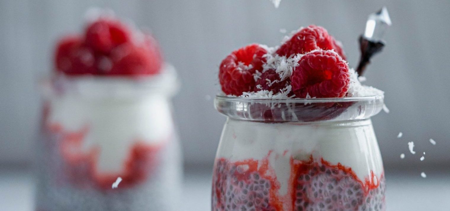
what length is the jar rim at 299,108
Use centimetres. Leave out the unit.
5.7
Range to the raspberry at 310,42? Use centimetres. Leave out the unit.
24.7
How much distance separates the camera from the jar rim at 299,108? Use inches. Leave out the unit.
8.8
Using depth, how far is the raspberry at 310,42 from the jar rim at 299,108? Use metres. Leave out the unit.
0.036
